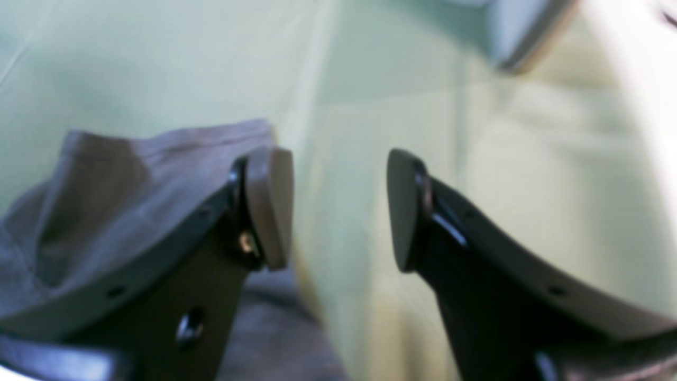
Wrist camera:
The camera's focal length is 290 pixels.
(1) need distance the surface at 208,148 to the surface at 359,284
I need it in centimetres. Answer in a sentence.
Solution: The real-world distance between the surface at 208,148 and the surface at 359,284 is approximately 14.7 cm.
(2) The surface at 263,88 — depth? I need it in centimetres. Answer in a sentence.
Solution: The estimated depth of the surface at 263,88 from the camera is 24.3 cm.
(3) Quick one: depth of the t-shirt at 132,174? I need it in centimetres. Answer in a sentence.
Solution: The range from the camera to the t-shirt at 132,174 is 20.2 cm.
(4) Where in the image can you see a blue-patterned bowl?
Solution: I can't tell, because I don't see any blue-patterned bowl.
